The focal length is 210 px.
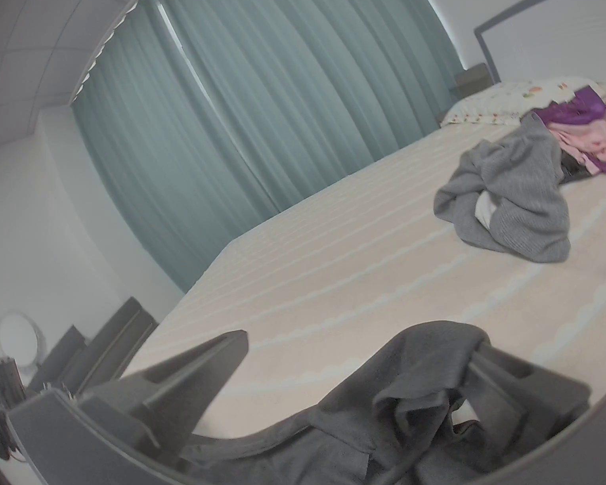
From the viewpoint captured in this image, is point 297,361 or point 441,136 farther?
point 441,136

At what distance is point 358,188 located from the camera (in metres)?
0.74

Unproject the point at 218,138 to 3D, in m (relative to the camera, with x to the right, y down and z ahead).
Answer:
(-0.636, -0.745, 1.364)

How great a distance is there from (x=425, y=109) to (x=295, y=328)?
153.1 centimetres

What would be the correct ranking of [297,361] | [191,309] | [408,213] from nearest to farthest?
[297,361], [408,213], [191,309]

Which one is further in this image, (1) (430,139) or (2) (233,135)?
(2) (233,135)

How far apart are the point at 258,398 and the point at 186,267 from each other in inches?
86.11

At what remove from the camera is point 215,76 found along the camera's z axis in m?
1.15

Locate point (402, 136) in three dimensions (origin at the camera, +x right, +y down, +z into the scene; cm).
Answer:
(64.9, -71.1, 116.1)

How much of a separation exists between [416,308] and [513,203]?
16.4cm

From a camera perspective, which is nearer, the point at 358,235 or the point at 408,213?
the point at 408,213

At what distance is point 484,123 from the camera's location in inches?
21.04

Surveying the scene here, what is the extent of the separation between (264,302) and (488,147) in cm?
49.6

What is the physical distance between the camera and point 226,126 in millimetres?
1313

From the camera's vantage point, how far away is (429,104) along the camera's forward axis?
1053 millimetres

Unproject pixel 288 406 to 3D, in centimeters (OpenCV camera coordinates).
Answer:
(-2.2, 18.7, 20.2)

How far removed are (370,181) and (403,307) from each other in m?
0.62

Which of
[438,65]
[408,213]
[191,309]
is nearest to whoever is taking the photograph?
[408,213]

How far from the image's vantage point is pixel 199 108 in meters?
1.27

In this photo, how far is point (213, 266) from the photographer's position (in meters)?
1.06

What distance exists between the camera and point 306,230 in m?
0.68

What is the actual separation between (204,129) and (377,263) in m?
1.60

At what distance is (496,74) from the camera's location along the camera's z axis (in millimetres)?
586
